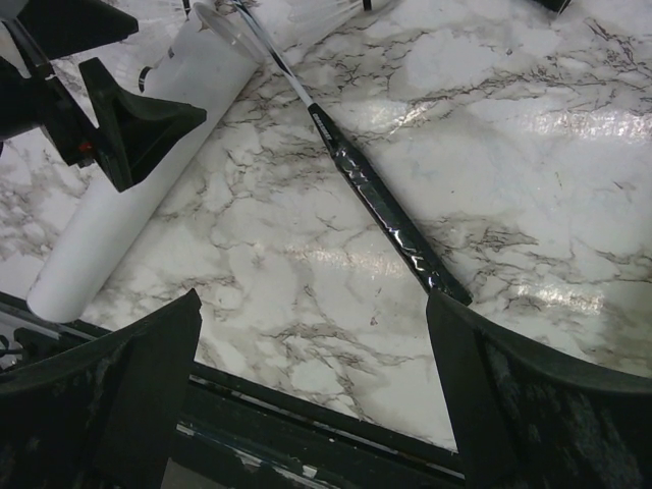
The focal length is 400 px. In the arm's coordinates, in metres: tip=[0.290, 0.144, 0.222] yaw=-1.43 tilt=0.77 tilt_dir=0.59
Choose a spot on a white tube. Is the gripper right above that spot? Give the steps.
White tube: at (211, 61)
Spot straight below the gripper: (414, 228)
Gap right in the image ~ -0.153 m
Gap up in the image ~ 0.132 m
Image right, in the arm's axes = (cos(yaw), sin(yaw)) = (cos(-1.43), sin(-1.43)) = (0.140, -0.990)
Image up, in the arm's axes = (-sin(yaw), cos(yaw)) = (0.990, 0.140)
Move = gap right * image right + gap up * image up = -0.153 * (0.140, -0.990) + 0.132 * (0.990, 0.140) = (0.109, 0.170) m
Target = tip + move = (0.290, 0.144) + (0.109, 0.170) = (0.399, 0.314) m
Length of the move = sqrt(0.109**2 + 0.170**2) = 0.202 m
Lined up (within 0.02 m)? 0.202 >= 0.02, so no
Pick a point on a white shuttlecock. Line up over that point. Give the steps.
White shuttlecock: at (318, 17)
Spot straight below the gripper: (414, 228)
Gap right in the image ~ -0.087 m
Gap up in the image ~ 0.173 m
Image right, in the arm's axes = (cos(yaw), sin(yaw)) = (cos(-1.43), sin(-1.43)) = (0.140, -0.990)
Image up, in the arm's axes = (-sin(yaw), cos(yaw)) = (0.990, 0.140)
Move = gap right * image right + gap up * image up = -0.087 * (0.140, -0.990) + 0.173 * (0.990, 0.140) = (0.159, 0.110) m
Target = tip + move = (0.290, 0.144) + (0.159, 0.110) = (0.449, 0.254) m
Length of the move = sqrt(0.159**2 + 0.110**2) = 0.193 m
Lined up before moving (within 0.02 m)? 0.193 >= 0.02, so no
